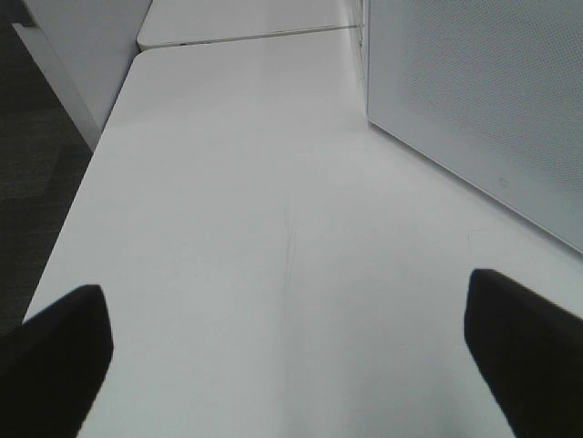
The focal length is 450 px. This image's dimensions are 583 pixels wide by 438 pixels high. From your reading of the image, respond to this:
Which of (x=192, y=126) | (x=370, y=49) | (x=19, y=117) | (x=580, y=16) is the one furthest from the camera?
(x=19, y=117)

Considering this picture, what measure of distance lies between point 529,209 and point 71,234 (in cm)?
46.5

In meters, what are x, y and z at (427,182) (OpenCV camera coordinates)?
(0.147, -0.018, 0.480)

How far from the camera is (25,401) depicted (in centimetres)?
8.5

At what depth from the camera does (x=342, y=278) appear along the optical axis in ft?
1.369

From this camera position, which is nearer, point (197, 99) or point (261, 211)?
point (261, 211)

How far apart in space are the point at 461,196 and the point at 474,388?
0.191m

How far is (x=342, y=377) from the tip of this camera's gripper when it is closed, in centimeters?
26.6

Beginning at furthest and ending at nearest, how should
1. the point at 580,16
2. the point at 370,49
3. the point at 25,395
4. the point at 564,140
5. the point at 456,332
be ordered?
the point at 370,49
the point at 456,332
the point at 564,140
the point at 580,16
the point at 25,395

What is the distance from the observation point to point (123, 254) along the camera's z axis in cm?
46.9

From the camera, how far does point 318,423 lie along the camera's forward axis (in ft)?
1.113

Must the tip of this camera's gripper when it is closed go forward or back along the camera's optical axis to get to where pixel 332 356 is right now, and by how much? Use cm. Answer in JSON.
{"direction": "forward", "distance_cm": 25.0}

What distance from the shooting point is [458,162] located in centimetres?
45.4

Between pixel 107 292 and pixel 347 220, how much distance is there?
0.248 metres

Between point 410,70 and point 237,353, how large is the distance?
0.304m

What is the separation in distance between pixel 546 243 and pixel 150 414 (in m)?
0.372

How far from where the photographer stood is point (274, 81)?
0.636 m

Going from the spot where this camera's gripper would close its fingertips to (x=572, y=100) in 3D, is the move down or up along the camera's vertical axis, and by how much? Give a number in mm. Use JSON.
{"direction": "up", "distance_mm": 100}

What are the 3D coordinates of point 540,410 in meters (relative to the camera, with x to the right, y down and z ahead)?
(0.051, 0.043, 0.092)

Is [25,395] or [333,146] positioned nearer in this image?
[25,395]

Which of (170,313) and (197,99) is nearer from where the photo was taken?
(170,313)

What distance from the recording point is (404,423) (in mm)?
332

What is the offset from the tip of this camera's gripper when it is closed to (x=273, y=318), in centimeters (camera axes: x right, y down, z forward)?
(-1.4, 7.5, 27.9)

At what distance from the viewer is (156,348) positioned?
39.7cm

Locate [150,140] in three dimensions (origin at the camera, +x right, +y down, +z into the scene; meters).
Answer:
(-0.181, -0.076, 0.585)

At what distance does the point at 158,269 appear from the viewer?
45.1cm

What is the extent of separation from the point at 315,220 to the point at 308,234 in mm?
19
